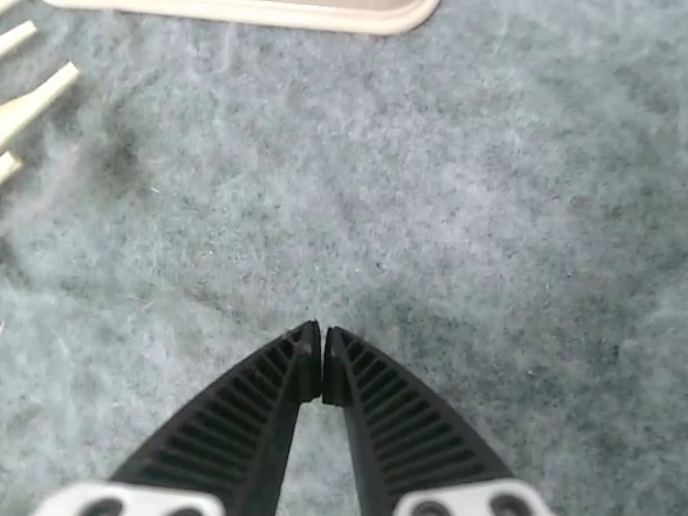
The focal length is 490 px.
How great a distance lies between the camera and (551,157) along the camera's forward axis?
5.87 inches

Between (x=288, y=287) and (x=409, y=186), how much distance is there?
48mm

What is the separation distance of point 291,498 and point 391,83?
128 millimetres

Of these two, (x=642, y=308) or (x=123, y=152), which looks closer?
(x=642, y=308)

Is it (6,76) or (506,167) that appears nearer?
(506,167)

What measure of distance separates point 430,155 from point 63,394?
13.2 cm

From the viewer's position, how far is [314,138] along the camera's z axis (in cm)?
15.8

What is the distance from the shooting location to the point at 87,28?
0.572 feet

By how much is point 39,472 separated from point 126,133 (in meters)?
0.11

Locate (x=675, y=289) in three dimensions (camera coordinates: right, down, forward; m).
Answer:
(0.093, 0.009, 0.137)

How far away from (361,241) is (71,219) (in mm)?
93

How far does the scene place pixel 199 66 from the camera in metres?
0.17

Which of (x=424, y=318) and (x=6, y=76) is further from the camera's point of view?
(x=6, y=76)

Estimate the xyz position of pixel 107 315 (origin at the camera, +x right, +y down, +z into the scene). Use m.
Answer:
(-0.072, 0.017, 0.154)

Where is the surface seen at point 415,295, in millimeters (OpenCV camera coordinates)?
(21, 11, 146)

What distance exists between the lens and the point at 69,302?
0.16 m

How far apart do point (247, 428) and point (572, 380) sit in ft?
0.30

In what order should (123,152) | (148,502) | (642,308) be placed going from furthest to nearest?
(123,152)
(642,308)
(148,502)

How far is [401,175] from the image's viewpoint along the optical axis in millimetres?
153

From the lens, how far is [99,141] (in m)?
0.17

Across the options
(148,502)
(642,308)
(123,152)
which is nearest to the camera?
(148,502)

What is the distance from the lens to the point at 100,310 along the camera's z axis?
15.4 cm

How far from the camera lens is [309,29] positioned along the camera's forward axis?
0.543 ft
